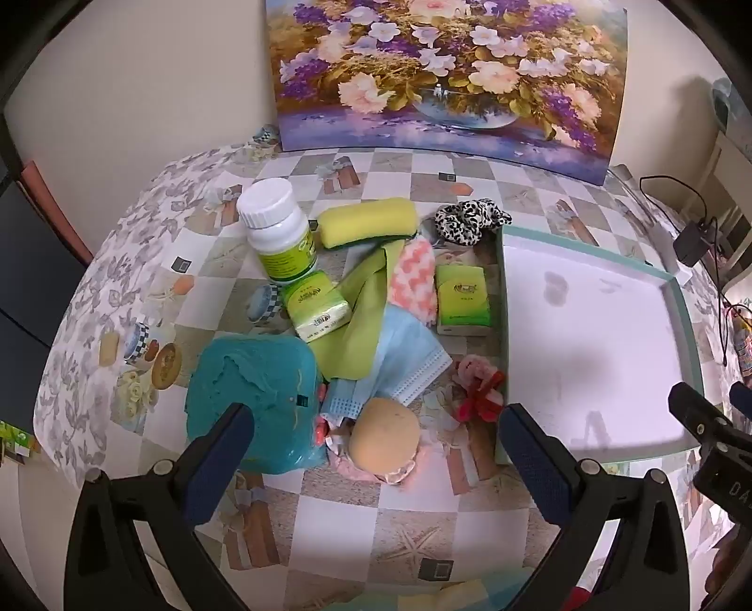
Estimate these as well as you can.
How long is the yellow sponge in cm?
Roughly 9.5 centimetres.
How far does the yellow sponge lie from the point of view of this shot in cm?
Roughly 26.2 centimetres.
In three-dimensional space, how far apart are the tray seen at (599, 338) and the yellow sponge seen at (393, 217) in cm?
Roughly 24.7 centimetres.
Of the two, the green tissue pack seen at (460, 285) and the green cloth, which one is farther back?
The green tissue pack.
